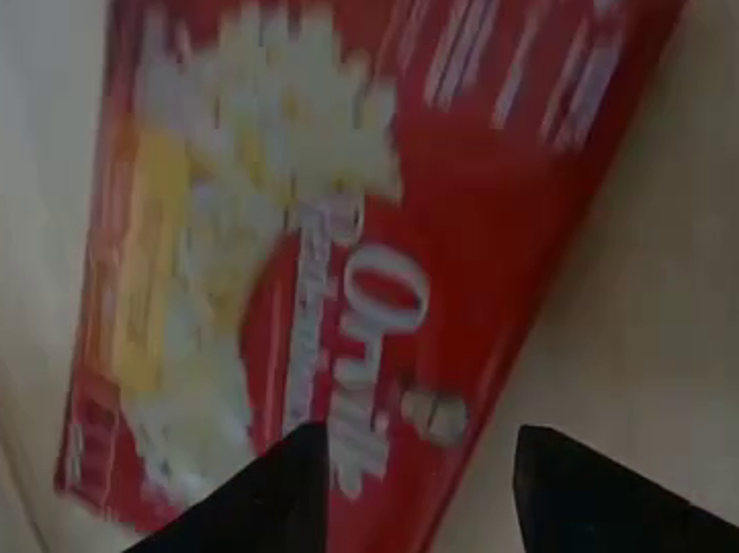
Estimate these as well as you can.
estimated depth of the red popcorn bag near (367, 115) - 10 cm
the red popcorn bag in-plane fingertip correction - Left: 1 cm / up: 5 cm
